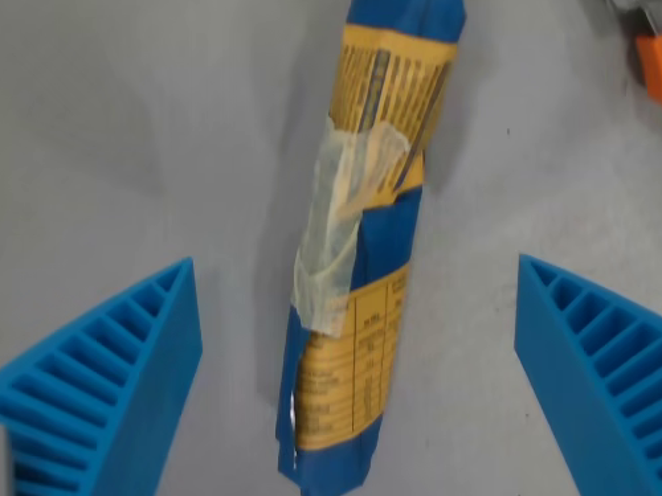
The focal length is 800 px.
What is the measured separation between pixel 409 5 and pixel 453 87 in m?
0.044

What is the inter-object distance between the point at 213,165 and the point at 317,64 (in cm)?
4.3

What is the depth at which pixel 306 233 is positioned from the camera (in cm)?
22.2

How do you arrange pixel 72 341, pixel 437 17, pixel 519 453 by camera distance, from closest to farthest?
pixel 72 341
pixel 437 17
pixel 519 453

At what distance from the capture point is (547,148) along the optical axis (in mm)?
236

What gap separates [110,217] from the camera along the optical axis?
244mm

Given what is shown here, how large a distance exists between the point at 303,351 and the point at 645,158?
116mm

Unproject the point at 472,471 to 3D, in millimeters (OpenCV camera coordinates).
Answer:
(49, 78, 274)

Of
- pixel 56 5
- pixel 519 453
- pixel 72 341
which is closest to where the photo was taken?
pixel 72 341

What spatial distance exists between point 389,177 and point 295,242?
0.046 metres

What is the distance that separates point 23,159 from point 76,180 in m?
0.016

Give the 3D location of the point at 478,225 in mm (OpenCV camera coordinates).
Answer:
(45, -7, 244)

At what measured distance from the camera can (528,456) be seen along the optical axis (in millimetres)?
272

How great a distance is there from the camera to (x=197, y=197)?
9.51 inches

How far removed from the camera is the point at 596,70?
22.8 centimetres

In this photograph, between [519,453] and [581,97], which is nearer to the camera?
[581,97]

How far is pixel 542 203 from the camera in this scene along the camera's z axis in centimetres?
24.1

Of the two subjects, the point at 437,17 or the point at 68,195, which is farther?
the point at 68,195

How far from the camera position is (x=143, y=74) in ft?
0.752

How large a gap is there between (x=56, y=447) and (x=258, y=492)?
7.40 inches

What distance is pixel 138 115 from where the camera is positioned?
0.765ft

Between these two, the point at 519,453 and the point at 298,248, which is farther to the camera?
the point at 519,453

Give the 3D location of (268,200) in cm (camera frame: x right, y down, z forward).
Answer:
(-1.9, -1.4, 24.2)
